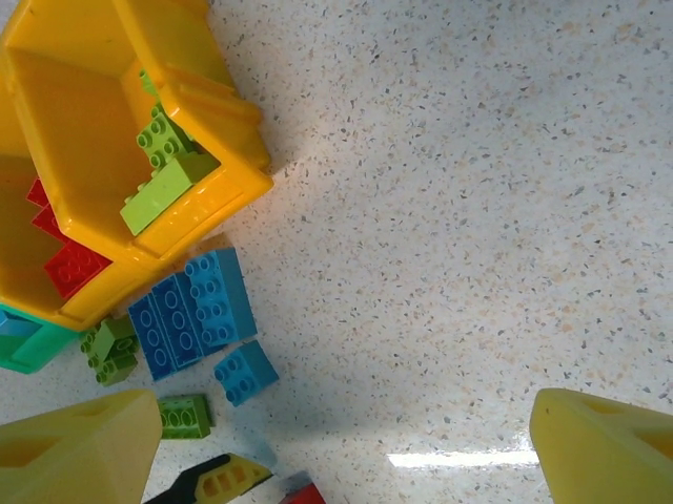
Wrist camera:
Looking at the small blue brick located at [143, 312], you'd find the gripper off to the right in this shot.
To sit at the horizontal centre of the frame, the red lego located at [76, 265] should move right.
